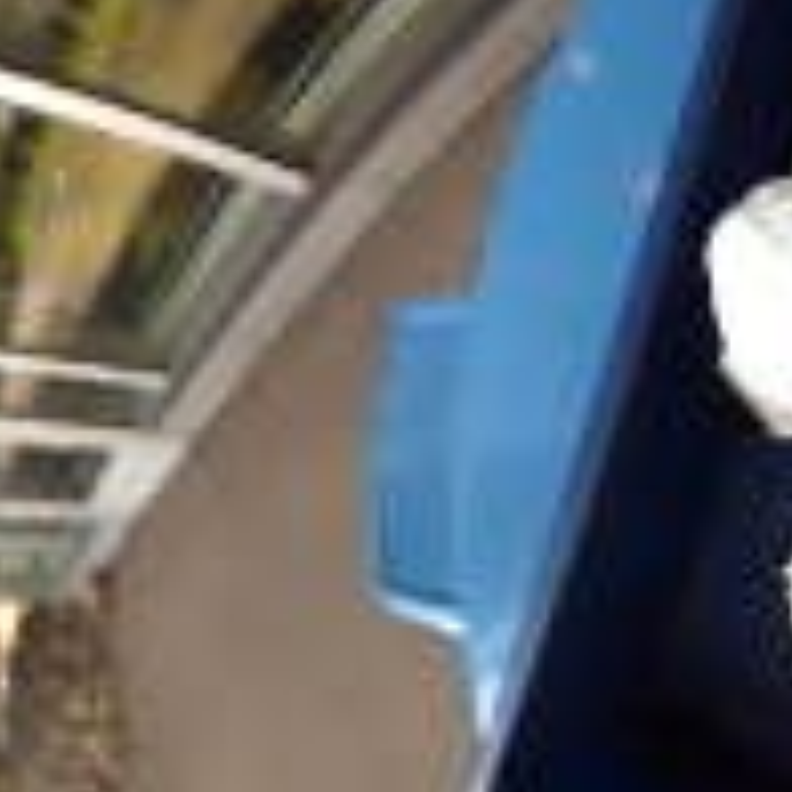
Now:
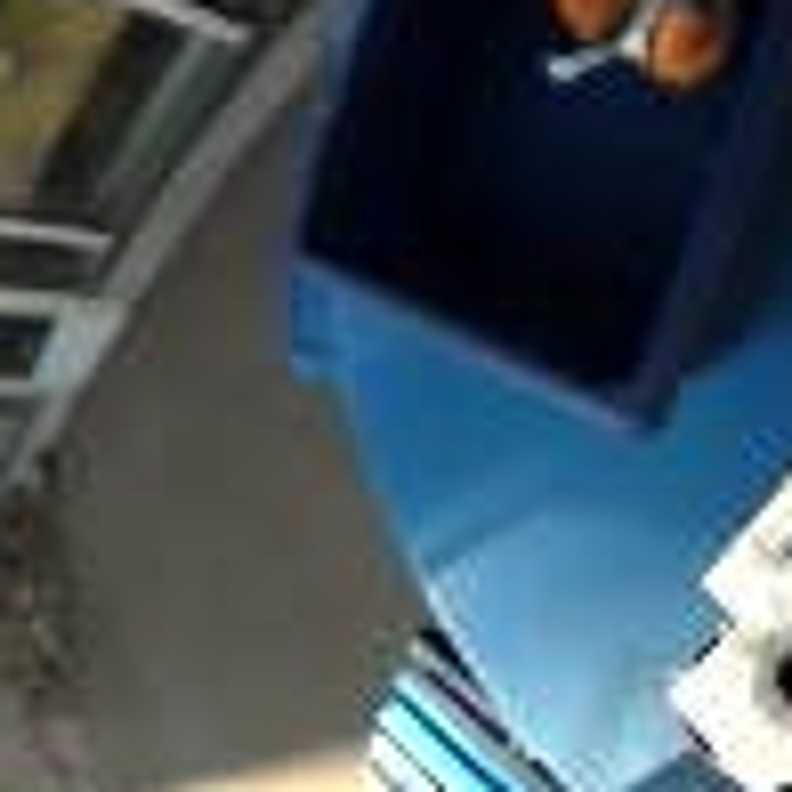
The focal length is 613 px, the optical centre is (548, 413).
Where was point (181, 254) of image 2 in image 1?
[241, 397]
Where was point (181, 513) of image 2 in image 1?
[242, 660]
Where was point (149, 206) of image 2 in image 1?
[208, 349]
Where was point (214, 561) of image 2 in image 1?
[277, 716]
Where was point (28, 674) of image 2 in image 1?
[77, 783]
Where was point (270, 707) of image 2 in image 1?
out of view
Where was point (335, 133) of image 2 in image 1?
[530, 679]
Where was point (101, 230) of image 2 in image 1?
[158, 370]
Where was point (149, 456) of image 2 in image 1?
[208, 596]
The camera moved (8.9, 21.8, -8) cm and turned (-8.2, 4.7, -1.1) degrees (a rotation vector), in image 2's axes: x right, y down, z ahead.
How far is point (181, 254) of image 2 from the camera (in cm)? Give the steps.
Match in image 1: (241, 397)
Lens distortion: too large to triangulate
Depth by eye ≈ 211.1 cm
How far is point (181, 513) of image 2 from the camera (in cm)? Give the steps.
Match in image 1: (242, 660)
Lens distortion: too large to triangulate
Depth by eye ≈ 211.0 cm
